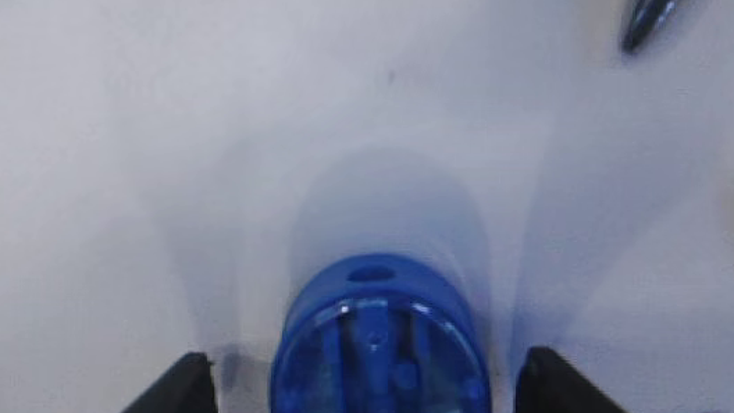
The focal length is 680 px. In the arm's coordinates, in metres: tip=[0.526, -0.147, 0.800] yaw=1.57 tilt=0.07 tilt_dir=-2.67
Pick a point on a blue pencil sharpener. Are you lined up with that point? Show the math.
Blue pencil sharpener: pixel (380, 384)
Going straight down, the gripper lands at: (361, 370)
Error right in the image ≈ 0.003 m
Error up in the image ≈ 0.004 m
Image right, in the arm's axes = (cos(yaw), sin(yaw)) = (cos(1.57), sin(1.57)) = (0.001, 1.000)
Image up, in the arm's axes = (-sin(yaw), cos(yaw)) = (-1.000, 0.001)
Move = error right × image right + error up × image up = 0.003 × (0.001, 1.000) + 0.004 × (-1.000, 0.001) = (-0.004, 0.003) m
Goal = tip + move = (0.526, -0.147) + (-0.004, 0.003) = (0.522, -0.144) m
Length of the move = √((-0.004)² + 0.003²) = 0.005 m
Lined up (within 0.02 m)? 0.005 < 0.02, so yes
